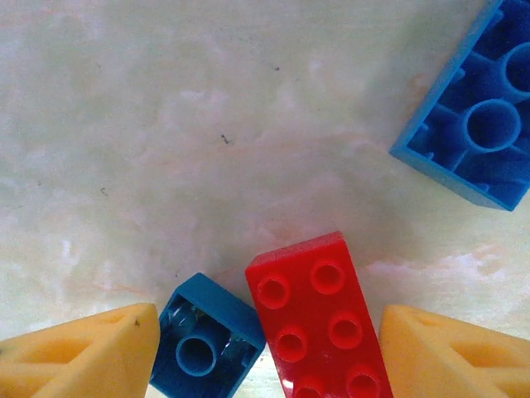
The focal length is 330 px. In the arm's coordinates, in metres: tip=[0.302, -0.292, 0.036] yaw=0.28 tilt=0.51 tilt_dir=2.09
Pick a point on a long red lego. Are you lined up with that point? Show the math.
Long red lego: at (308, 298)
Where the gripper would land: (268, 300)
Offset right in the image: about 0.011 m
Offset up in the image: about 0.002 m
Image right, in the arm's axes = (cos(yaw), sin(yaw)) = (cos(0.28), sin(0.28)) = (0.961, 0.276)
Image up, in the arm's axes = (-sin(yaw), cos(yaw)) = (-0.276, 0.961)
Move = offset right * image right + offset up * image up = 0.011 * (0.961, 0.276) + 0.002 * (-0.276, 0.961) = (0.010, 0.005) m
Target = tip + move = (0.302, -0.292) + (0.010, 0.005) = (0.312, -0.287) m
Distance to move = sqrt(0.010^2 + 0.005^2) = 0.011 m
Lined up (within 0.02 m)? 0.011 < 0.02, so yes
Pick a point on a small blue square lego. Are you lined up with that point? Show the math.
Small blue square lego: at (212, 339)
Where the gripper would land: (268, 300)
Offset right in the image: about -0.017 m
Offset up in the image: about -0.014 m
Image right, in the arm's axes = (cos(yaw), sin(yaw)) = (cos(0.28), sin(0.28)) = (0.961, 0.276)
Image up, in the arm's axes = (-sin(yaw), cos(yaw)) = (-0.276, 0.961)
Move = offset right * image right + offset up * image up = -0.017 * (0.961, 0.276) + (-0.014) * (-0.276, 0.961) = (-0.012, -0.018) m
Target = tip + move = (0.302, -0.292) + (-0.012, -0.018) = (0.290, -0.310) m
Distance to move = sqrt((-0.012)^2 + (-0.018)^2) = 0.022 m
Lined up (within 0.02 m)? 0.022 >= 0.02, so no
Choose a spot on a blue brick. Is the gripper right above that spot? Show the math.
Blue brick: at (466, 137)
Where the gripper would land: (268, 300)
Offset right in the image: about 0.051 m
Offset up in the image: about 0.047 m
Image right, in the arm's axes = (cos(yaw), sin(yaw)) = (cos(0.28), sin(0.28)) = (0.961, 0.276)
Image up, in the arm's axes = (-sin(yaw), cos(yaw)) = (-0.276, 0.961)
Move = offset right * image right + offset up * image up = 0.051 * (0.961, 0.276) + 0.047 * (-0.276, 0.961) = (0.036, 0.059) m
Target = tip + move = (0.302, -0.292) + (0.036, 0.059) = (0.338, -0.233) m
Distance to move = sqrt(0.036^2 + 0.059^2) = 0.069 m
Lined up (within 0.02 m)? 0.069 >= 0.02, so no
